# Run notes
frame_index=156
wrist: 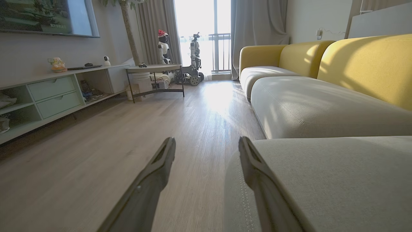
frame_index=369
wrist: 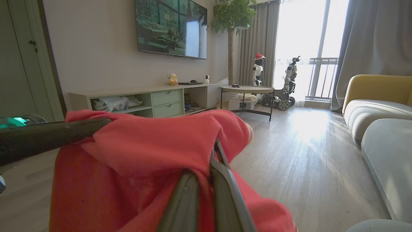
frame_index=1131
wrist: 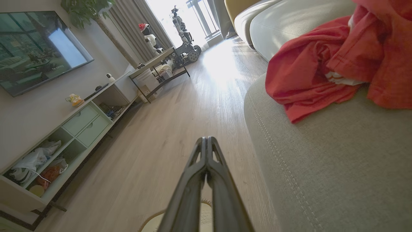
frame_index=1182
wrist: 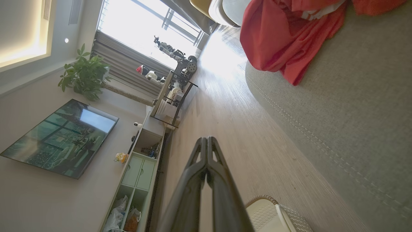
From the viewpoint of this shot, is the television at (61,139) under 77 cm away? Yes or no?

no

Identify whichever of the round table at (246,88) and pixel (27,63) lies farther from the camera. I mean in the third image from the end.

round table at (246,88)

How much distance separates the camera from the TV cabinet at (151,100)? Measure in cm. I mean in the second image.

164.6

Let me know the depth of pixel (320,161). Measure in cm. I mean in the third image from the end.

123.3

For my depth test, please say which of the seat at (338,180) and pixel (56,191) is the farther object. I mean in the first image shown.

pixel (56,191)

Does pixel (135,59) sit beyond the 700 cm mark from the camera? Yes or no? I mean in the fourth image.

no

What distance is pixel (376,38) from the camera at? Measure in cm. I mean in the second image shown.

246.9

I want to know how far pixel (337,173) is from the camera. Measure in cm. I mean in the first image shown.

30.9

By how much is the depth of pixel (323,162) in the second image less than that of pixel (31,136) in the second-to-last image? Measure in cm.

20.8

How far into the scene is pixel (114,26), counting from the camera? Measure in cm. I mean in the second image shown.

156.6

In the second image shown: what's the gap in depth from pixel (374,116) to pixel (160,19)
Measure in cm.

58.7

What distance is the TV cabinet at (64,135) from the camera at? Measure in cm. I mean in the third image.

143.5

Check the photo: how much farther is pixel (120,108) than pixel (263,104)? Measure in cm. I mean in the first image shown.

99.2

